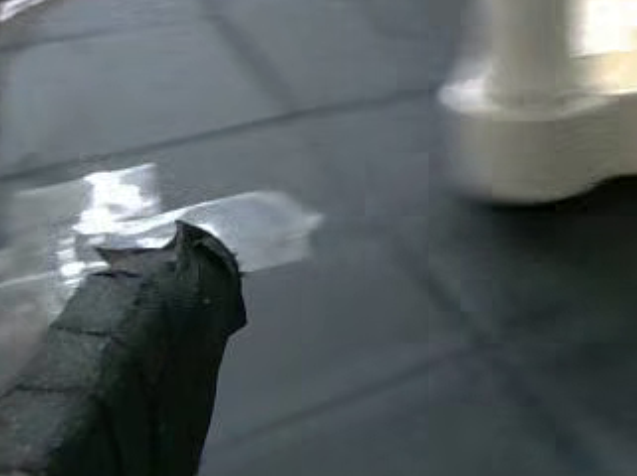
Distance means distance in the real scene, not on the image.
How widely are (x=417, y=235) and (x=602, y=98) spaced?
0.270ft

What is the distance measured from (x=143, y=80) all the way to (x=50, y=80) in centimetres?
5.7

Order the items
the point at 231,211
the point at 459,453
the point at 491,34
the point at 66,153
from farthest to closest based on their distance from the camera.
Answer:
the point at 66,153
the point at 231,211
the point at 491,34
the point at 459,453

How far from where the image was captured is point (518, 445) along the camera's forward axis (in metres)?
0.199

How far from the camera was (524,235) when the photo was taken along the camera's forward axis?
0.279 m

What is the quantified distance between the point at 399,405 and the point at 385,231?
0.090 metres

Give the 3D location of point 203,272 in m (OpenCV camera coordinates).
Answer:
(-0.013, 0.004, 0.094)

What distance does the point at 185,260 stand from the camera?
91 millimetres

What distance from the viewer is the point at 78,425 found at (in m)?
0.069

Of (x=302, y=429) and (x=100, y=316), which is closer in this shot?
(x=100, y=316)

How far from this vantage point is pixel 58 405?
69mm

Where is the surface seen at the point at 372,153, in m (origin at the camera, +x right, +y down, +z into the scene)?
(0.023, -0.038, 0.348)

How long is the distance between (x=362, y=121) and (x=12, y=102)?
0.199m

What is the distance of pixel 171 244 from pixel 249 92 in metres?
0.341

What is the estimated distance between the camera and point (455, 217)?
29.5 centimetres

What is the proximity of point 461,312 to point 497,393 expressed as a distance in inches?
1.47

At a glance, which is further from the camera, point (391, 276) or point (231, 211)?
point (231, 211)

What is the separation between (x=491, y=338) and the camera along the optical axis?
0.235 m

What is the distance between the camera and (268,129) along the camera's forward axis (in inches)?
15.06

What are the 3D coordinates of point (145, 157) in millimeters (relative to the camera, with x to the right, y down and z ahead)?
(-77, -37, 369)

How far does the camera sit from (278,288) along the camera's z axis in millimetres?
271

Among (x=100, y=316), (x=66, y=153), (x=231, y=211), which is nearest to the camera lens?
(x=100, y=316)

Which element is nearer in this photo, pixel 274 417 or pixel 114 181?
pixel 274 417
